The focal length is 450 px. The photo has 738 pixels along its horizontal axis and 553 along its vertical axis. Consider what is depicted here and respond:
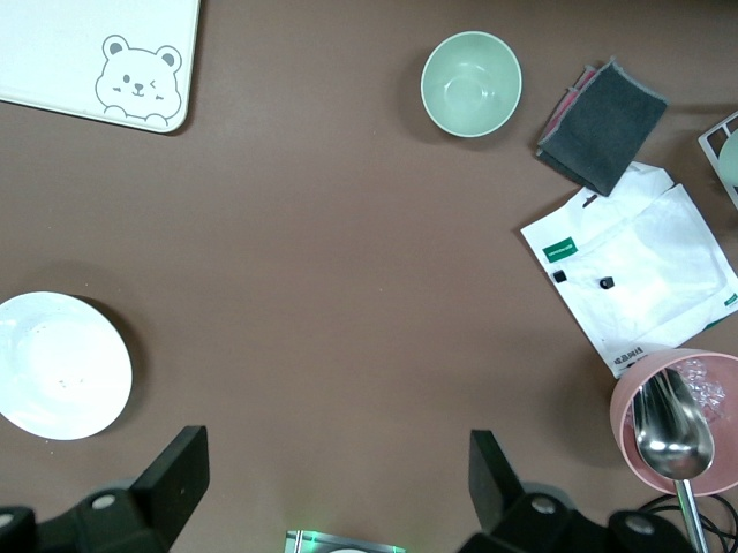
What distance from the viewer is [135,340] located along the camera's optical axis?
0.659 meters

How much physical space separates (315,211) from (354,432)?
1.101 feet

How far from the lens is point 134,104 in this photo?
0.592m

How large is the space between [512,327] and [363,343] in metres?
0.214

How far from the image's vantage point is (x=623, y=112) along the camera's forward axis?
56.8 cm

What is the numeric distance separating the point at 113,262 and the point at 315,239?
11.61 inches

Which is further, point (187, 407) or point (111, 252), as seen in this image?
point (187, 407)

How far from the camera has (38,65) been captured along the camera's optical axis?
1.927 feet

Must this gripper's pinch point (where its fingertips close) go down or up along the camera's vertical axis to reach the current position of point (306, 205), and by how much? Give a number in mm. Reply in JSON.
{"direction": "up", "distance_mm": 160}

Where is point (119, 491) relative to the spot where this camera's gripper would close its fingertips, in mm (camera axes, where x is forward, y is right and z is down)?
(-54, -52, -7)

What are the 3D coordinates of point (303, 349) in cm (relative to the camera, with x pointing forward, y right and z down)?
(65.3, -9.9, 10.4)

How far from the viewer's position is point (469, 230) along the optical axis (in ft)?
2.012

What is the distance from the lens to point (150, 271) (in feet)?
2.093

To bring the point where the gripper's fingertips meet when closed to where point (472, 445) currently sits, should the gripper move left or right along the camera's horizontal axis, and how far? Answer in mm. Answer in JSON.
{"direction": "right", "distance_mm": 43}

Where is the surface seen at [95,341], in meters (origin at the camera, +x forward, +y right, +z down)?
(0.646, -0.404, 0.092)

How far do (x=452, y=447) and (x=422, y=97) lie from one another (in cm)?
50.6

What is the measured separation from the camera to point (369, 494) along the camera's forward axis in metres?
0.694

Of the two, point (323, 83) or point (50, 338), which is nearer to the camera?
point (323, 83)

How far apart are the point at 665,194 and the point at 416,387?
0.432m

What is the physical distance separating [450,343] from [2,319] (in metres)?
0.638

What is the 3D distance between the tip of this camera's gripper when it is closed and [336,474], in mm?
581

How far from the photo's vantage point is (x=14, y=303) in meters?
0.619

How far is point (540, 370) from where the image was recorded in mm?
648

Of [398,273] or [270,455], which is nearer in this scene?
[398,273]

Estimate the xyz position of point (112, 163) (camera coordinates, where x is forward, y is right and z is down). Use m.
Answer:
(0.610, -0.358, -0.159)
